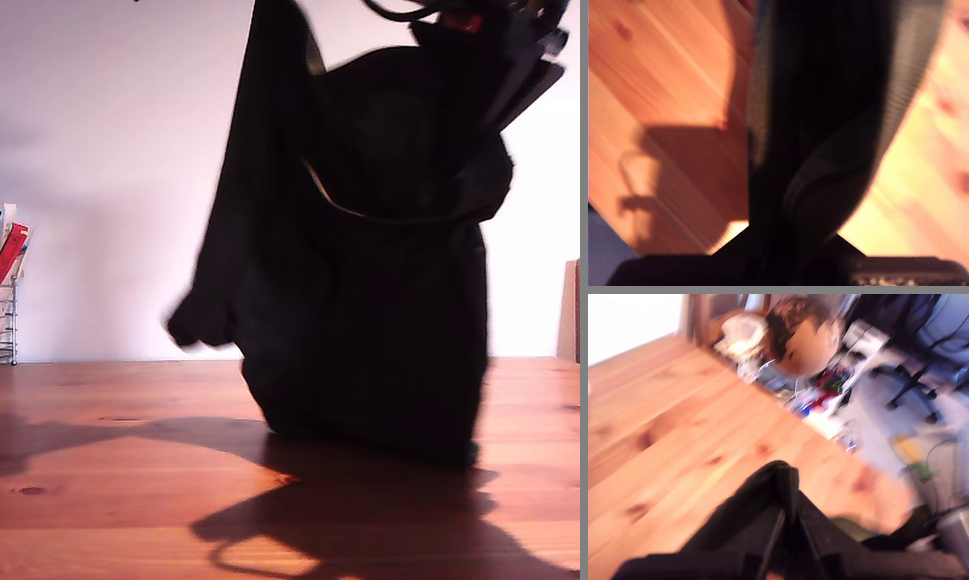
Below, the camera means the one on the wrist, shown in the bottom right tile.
- What distance is the spot at (634, 389) from the camera at (cm)?
= 60.7
- Which is the more faraway one, the spot at (950, 479) or the spot at (631, 474)?
= spot at (950, 479)
- Using depth, how far is the spot at (950, 479) from the spot at (856, 332) (cm)?
= 137.5
- how far is it the spot at (769, 317) to the spot at (634, 389)
I need it in cm.
= 43.8
- Does the spot at (936, 413) or the spot at (769, 317) sit farther from the camera?
= spot at (936, 413)
- In three-dimensional space, how far apart are the spot at (936, 413) and the spot at (631, 474) (cm)?
= 277.5
- Which object lies further away from the lens, the spot at (830, 514) or the spot at (856, 332)?
= spot at (856, 332)
